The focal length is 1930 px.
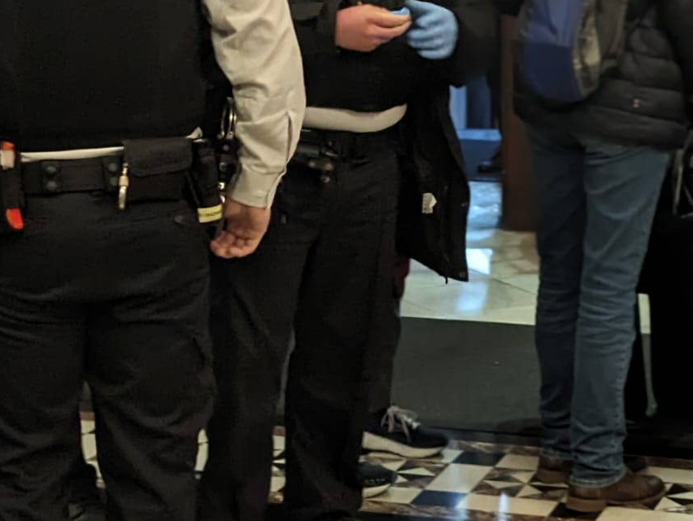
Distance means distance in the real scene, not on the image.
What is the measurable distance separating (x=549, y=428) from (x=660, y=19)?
39.6 inches

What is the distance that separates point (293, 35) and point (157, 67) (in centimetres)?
26

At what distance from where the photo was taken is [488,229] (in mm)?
7113

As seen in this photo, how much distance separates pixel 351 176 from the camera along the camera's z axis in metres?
3.61

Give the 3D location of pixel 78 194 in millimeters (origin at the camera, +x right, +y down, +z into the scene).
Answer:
(-390, -95, 2826)

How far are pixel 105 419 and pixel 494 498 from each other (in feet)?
5.05

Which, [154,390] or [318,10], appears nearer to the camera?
[154,390]

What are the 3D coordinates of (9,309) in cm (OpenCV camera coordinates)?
(-49, 7, 283)

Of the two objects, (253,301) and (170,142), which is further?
(253,301)

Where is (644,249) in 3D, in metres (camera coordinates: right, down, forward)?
(0.63, -0.02, 4.07)

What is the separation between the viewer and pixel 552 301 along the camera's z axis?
4301 millimetres

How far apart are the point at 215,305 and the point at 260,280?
0.09 m

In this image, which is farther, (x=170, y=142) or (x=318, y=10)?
(x=318, y=10)

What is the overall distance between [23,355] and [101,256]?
0.61ft

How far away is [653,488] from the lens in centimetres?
425

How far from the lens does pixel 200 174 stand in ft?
9.67

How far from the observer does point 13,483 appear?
288 cm

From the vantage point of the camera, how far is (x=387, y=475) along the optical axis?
4476 millimetres

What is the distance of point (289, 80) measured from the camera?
304 cm

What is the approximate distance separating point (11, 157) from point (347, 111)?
947 millimetres

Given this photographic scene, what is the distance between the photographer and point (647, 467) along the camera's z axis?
4465mm
